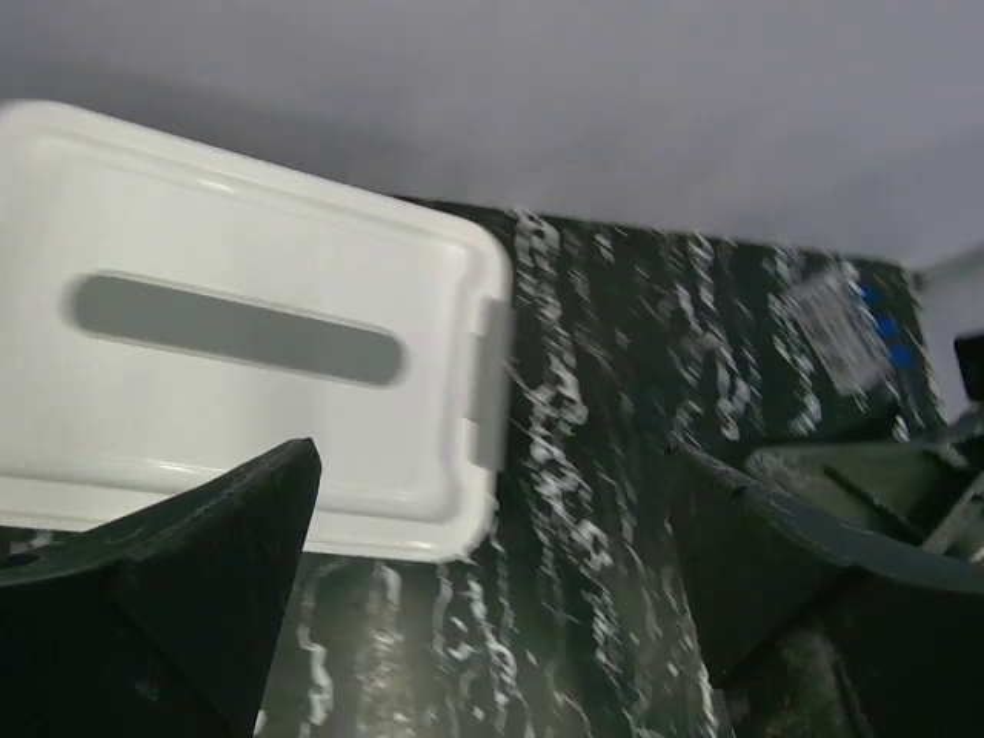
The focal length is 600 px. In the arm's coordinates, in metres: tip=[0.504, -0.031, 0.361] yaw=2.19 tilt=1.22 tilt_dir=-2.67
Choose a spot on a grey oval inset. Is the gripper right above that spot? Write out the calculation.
Grey oval inset: pixel (114, 306)
Going straight down, the gripper lands at: (347, 515)
Offset right in the picture ≈ -0.126 m
Offset up in the picture ≈ 0.094 m
Picture right, in the arm's axes = (cos(yaw), sin(yaw)) = (cos(2.19), sin(2.19)) = (-0.580, 0.814)
Picture up, in the arm's axes = (-sin(yaw), cos(yaw)) = (-0.814, -0.580)
Move = offset right * picture right + offset up * picture up = -0.126 * (-0.580, 0.814) + 0.094 * (-0.814, -0.580) = (-0.003, -0.157) m
Goal = tip + move = (0.504, -0.031) + (-0.003, -0.157) = (0.501, -0.188) m
Length of the move = sqrt((-0.003)^2 + (-0.157)^2) = 0.157 m
Lined up (within 0.02 m)? 0.157 >= 0.02, so no
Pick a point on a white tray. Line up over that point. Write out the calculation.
White tray: pixel (172, 268)
Going straight down, the gripper lands at: (347, 515)
Offset right in the picture ≈ -0.103 m
Offset up in the picture ≈ 0.120 m
Picture right, in the arm's axes = (cos(yaw), sin(yaw)) = (cos(2.19), sin(2.19)) = (-0.580, 0.814)
Picture up, in the arm's axes = (-sin(yaw), cos(yaw)) = (-0.814, -0.580)
Move = offset right * picture right + offset up * picture up = -0.103 * (-0.580, 0.814) + 0.120 * (-0.814, -0.580) = (-0.038, -0.153) m
Goal = tip + move = (0.504, -0.031) + (-0.038, -0.153) = (0.466, -0.184) m
Length of the move = sqrt((-0.038)^2 + (-0.153)^2) = 0.158 m
Lined up to begin with (within 0.02 m)? 0.158 >= 0.02, so no
